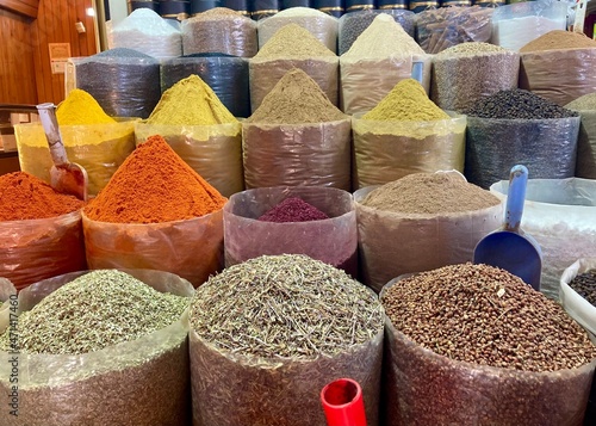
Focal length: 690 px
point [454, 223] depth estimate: 182cm.
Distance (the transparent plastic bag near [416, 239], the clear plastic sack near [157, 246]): 70cm.
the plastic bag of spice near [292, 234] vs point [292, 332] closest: Point [292, 332].
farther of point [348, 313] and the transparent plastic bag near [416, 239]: The transparent plastic bag near [416, 239].
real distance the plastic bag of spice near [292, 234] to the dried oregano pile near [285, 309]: 36cm.
